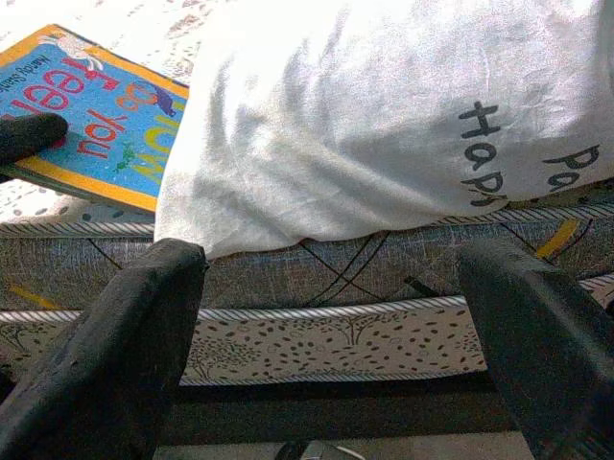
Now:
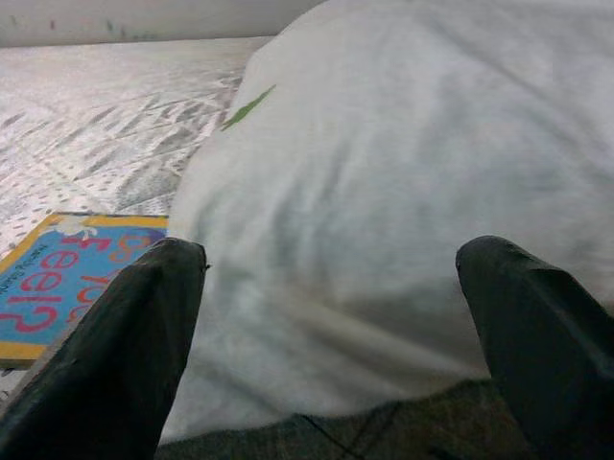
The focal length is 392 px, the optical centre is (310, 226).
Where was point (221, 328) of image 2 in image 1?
[239, 165]
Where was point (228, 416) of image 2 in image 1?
[246, 238]
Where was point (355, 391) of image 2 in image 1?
[347, 219]
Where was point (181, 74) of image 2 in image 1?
out of view
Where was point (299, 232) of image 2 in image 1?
[306, 82]
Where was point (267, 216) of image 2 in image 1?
[278, 68]
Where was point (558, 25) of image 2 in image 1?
out of view
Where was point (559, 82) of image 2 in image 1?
out of view
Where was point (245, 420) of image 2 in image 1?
[259, 242]
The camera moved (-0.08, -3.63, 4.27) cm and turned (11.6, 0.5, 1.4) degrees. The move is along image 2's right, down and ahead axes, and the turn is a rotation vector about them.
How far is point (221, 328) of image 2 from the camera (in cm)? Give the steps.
Same point in image 1: (239, 165)
Lens distortion: small
Without the rotation = (239, 165) rotated by (-11.6, -0.5, -1.4) degrees = (236, 247)
Disparity in y = 247 - 328 = -81 px
Pixels from centre = 247 - 226 = 21 px
Depth = (focal length × move down - pixels from centre × move ahead) / disparity = (392 × (-3.63) - 21 × 4.27) / (-81) = (-1422.96 - 89.67) / (-81) = -1512.63 / (-81) = 18.7 cm
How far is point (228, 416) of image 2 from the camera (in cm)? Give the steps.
Same point in image 1: (246, 238)
Lens distortion: small
Without the rotation = (246, 238) rotated by (-11.6, -0.5, -1.4) degrees = (242, 321)
Disparity in y = 321 - 416 = -95 px
Pixels from centre = 321 - 226 = 95 px
Depth = (focal length × move down - pixels from centre × move ahead) / disparity = (392 × (-3.63) - 95 × 4.27) / (-95) = (-1422.96 - 405.65) / (-95) = -1828.61 / (-95) = 19.2 cm
